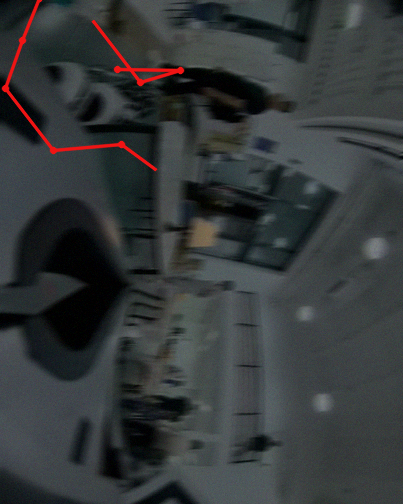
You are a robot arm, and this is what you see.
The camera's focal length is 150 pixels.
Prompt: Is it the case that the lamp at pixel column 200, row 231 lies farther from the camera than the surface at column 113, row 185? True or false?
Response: False.

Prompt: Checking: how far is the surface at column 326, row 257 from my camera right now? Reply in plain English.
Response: It's about 4.11m away.

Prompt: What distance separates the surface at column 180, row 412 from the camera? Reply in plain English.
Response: It's 2.45m away.

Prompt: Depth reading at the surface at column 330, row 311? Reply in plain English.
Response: About 3.52m.

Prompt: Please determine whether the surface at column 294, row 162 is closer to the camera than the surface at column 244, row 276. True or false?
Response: True.

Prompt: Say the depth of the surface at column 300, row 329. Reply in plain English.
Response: Estimated at 4.37m.

